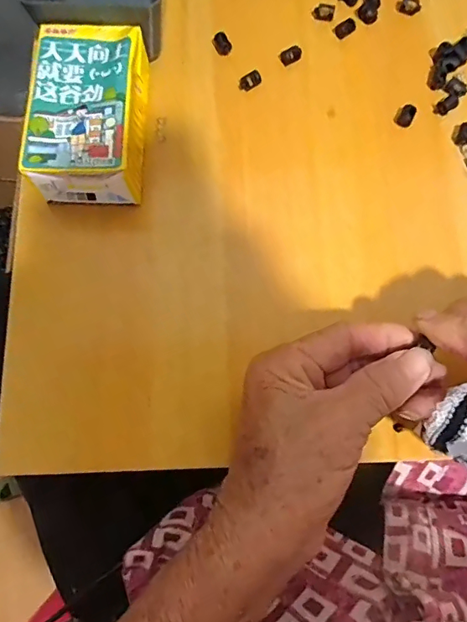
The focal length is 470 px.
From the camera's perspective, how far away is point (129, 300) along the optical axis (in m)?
0.292

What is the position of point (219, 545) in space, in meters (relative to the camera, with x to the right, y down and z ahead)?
(-0.006, 0.095, 0.189)

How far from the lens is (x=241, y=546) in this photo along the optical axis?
0.186 meters

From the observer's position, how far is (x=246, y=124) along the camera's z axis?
325 millimetres

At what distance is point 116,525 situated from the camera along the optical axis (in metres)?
0.358

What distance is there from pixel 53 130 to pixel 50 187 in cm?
3.4

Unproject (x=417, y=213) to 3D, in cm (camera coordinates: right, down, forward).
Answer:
(12.3, -6.5, 31.1)

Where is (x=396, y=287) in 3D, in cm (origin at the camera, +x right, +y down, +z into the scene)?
(10.3, -1.5, 29.7)

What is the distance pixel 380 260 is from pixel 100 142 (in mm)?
186

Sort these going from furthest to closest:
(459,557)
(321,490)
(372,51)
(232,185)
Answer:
1. (372,51)
2. (232,185)
3. (459,557)
4. (321,490)

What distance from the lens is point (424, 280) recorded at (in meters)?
0.298

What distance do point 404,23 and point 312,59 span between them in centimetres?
8.0

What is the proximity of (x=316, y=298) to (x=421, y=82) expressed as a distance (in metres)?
0.183

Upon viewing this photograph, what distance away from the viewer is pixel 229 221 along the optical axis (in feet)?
0.998

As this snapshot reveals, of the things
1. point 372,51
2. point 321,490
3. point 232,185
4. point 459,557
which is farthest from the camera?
point 372,51

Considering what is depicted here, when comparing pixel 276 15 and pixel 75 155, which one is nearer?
pixel 75 155

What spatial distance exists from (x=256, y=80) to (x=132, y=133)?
0.097m

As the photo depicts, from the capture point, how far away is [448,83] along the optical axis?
331 mm

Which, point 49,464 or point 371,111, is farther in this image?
point 371,111

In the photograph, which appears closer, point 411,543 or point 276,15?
point 411,543

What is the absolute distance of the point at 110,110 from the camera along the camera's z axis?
27.6 cm

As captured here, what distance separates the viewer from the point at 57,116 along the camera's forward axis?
0.915ft

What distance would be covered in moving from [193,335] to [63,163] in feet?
0.412
